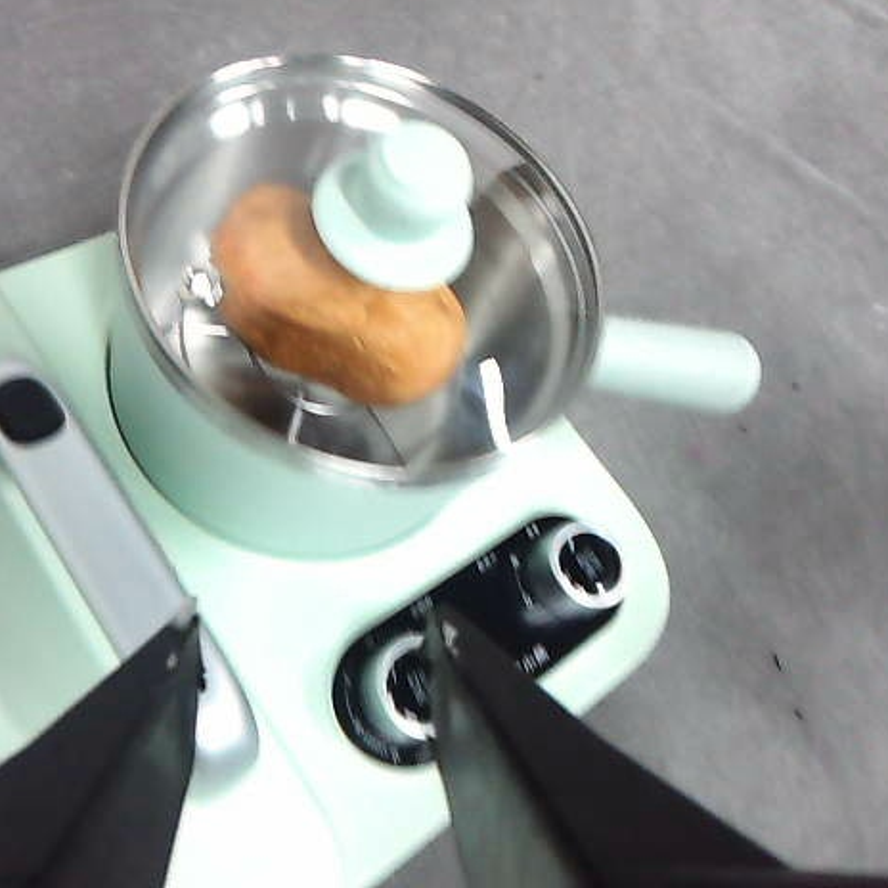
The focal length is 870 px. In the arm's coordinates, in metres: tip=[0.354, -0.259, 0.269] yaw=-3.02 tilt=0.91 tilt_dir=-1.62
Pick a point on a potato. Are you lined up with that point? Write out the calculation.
Potato: pixel (376, 343)
Where the gripper would land if lowered vertically: (218, 783)
Gap right in the picture ~ 0.038 m
Gap up in the picture ~ 0.125 m
Picture right, in the arm's axes = (cos(yaw), sin(yaw)) = (cos(-3.02), sin(-3.02)) = (-0.993, -0.121)
Picture up, in the arm's axes = (-sin(yaw), cos(yaw)) = (0.121, -0.993)
Move = gap right * picture right + gap up * picture up = 0.038 * (-0.993, -0.121) + 0.125 * (0.121, -0.993) = (-0.023, -0.129) m
Goal = tip + move = (0.354, -0.259) + (-0.023, -0.129) = (0.331, -0.388) m
Length of the move = sqrt((-0.023)**2 + (-0.129)**2) = 0.131 m
Lined up (within 0.02 m)? 0.131 >= 0.02, so no
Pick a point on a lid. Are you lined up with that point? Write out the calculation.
Lid: pixel (427, 194)
Where the gripper would land if lowered vertically: (218, 783)
Gap right in the picture ~ 0.040 m
Gap up in the picture ~ 0.140 m
Picture right, in the arm's axes = (cos(yaw), sin(yaw)) = (cos(-3.02), sin(-3.02)) = (-0.993, -0.121)
Picture up, in the arm's axes = (-sin(yaw), cos(yaw)) = (0.121, -0.993)
Move = gap right * picture right + gap up * picture up = 0.040 * (-0.993, -0.121) + 0.140 * (0.121, -0.993) = (-0.023, -0.144) m
Goal = tip + move = (0.354, -0.259) + (-0.023, -0.144) = (0.331, -0.403) m
Length of the move = sqrt((-0.023)**2 + (-0.144)**2) = 0.146 m
Lined up (within 0.02 m)? 0.146 >= 0.02, so no
